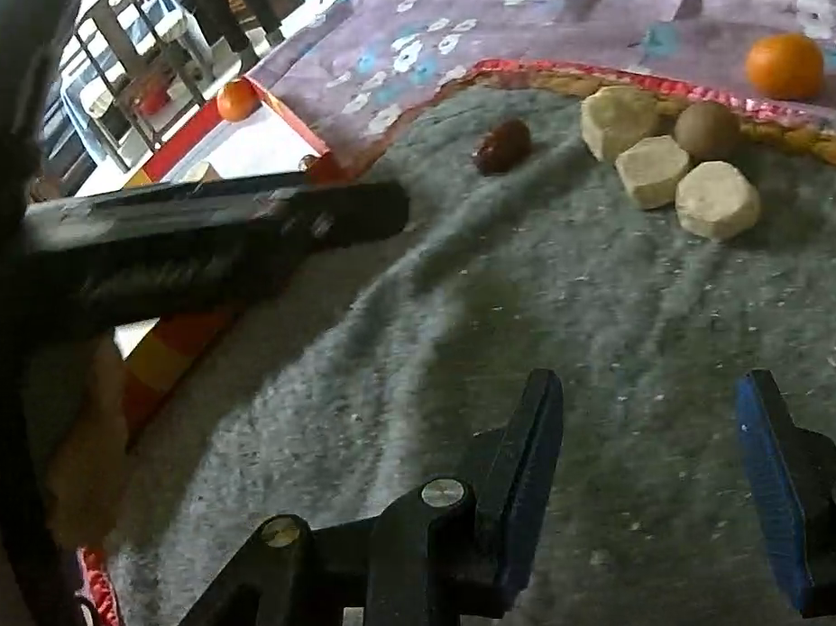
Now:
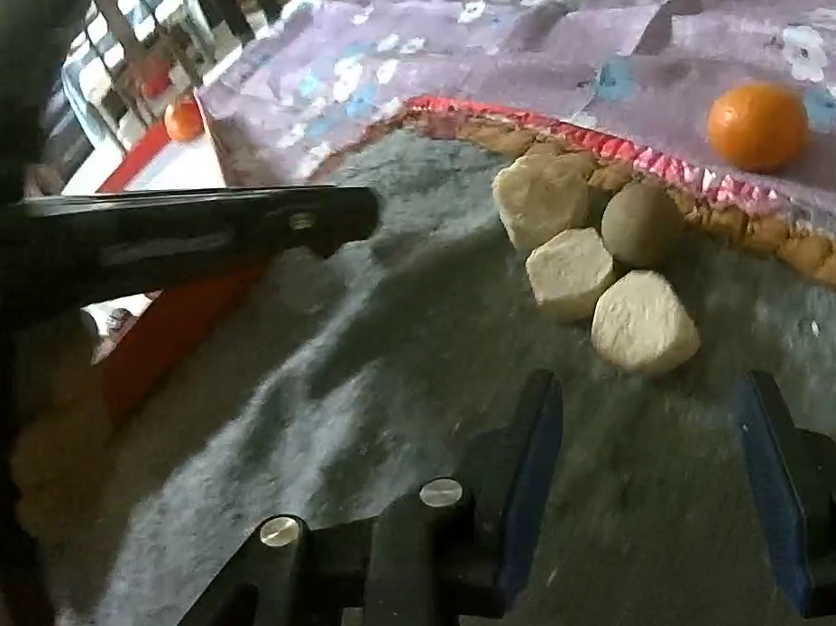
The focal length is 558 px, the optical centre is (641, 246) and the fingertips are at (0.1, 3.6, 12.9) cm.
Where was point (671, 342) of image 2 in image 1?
[743, 204]
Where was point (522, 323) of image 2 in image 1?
[611, 214]
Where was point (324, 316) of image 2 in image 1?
[423, 230]
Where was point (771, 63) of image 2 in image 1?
[787, 26]
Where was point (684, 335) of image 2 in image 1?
[752, 200]
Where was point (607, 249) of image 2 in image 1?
[682, 148]
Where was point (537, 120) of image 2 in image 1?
[602, 70]
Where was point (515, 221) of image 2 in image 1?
[605, 133]
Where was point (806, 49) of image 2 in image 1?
[817, 13]
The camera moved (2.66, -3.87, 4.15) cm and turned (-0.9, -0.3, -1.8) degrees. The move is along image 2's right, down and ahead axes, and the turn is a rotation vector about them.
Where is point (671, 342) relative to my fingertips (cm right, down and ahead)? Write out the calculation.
In image 1: (743, 204)
Lens distortion: small
With the camera's turn undone = (743, 204) rotated by (0.9, 0.3, 1.8) degrees = (748, 198)
Parallax in y = 198 - 342 = -144 px
Pixels from centre = 198 - 246 = -48 px
Depth = (focal length · move down - pixels from centre · move ahead) / parallax = (558 · (-3.87) - (-48) · 4.15) / (-144) = (-2159.46 - (-199.2)) / (-144) = -1960.26 / (-144) = 13.6 cm
Right of the camera = (x - centre x) · depth / focal length = (671 - 641) · 13.6 / 558 = 0.7 cm
Down from the camera = (y - centre y) · depth / focal length = (342 - 246) · 13.6 / 558 = 2.3 cm
From the fingertips = (right, down, depth) - fingertips = (0.7, 2.3, 13.6) - (0.1, 3.6, 12.9) = (0.6, -1.3, 0.7) cm
If I closed now, would that point be between the fingertips? maybe
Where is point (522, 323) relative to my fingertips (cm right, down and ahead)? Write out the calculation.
In image 1: (611, 214)
Lens distortion: small
With the camera's turn undone = (611, 214) rotated by (0.9, 0.3, 1.8) degrees = (615, 204)
Parallax in y = 204 - 323 = -119 px
Pixels from centre = 204 - 246 = -42 px
Depth = (focal length · move down - pixels from centre · move ahead) / parallax = (558 · (-3.87) - (-42) · 4.15) / (-119) = (-2159.46 - (-174.3)) / (-119) = -1985.16 / (-119) = 16.7 cm
Right of the camera ≈ -3.7 cm
Down from the camera ≈ 2.4 cm
From the fingertips = (right, down, depth) - fingertips = (-3.7, 2.4, 16.7) - (0.1, 3.6, 12.9) = (-3.8, -1.2, 3.8) cm
If I closed now, would that point be between the fingertips? no
